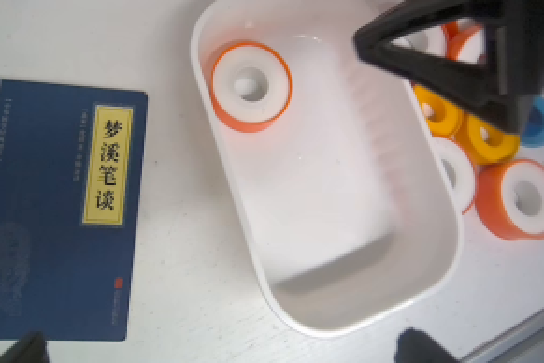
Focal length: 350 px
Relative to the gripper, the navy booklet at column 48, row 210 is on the left.
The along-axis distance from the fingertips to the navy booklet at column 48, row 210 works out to 160 millimetres.
